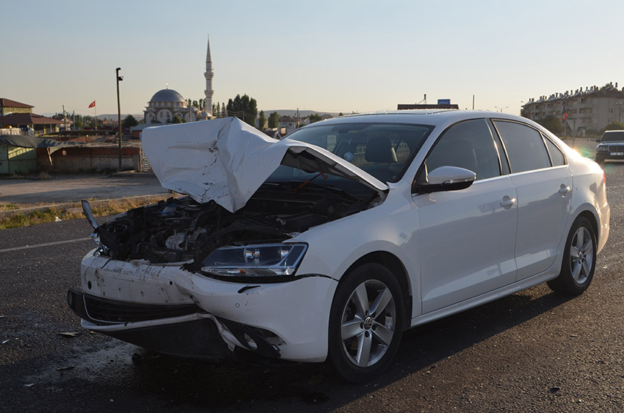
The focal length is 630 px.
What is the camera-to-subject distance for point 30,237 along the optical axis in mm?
9195

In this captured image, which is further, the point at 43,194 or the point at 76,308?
the point at 43,194

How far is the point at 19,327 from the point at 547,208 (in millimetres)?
4398

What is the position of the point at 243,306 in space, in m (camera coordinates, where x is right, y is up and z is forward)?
(-0.37, -0.54, 3.36)

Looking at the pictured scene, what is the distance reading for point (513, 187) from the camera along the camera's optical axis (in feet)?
16.2

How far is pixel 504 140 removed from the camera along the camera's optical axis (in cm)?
516

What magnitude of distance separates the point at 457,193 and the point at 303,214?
4.19 feet

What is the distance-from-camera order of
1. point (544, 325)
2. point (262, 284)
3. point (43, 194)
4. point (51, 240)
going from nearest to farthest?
1. point (262, 284)
2. point (544, 325)
3. point (51, 240)
4. point (43, 194)

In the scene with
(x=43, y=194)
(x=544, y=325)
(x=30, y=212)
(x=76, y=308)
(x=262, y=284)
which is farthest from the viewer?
(x=43, y=194)

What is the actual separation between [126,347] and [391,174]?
2.30 m

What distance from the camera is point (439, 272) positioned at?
4293 mm

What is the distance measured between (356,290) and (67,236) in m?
6.73

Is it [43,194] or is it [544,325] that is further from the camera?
[43,194]

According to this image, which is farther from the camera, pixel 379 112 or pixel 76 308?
pixel 379 112

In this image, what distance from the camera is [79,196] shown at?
108 feet

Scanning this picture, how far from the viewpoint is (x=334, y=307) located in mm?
3605

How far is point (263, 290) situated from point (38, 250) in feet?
18.9

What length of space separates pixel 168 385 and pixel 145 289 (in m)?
0.64

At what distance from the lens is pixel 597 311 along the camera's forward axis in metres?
5.36

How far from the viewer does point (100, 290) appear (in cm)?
395

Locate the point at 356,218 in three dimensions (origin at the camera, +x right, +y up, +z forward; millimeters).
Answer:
(269, -70, 3807)

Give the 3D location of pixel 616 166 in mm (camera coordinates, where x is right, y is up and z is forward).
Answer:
(14613, 1904, 29984)

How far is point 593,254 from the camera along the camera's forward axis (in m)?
5.96
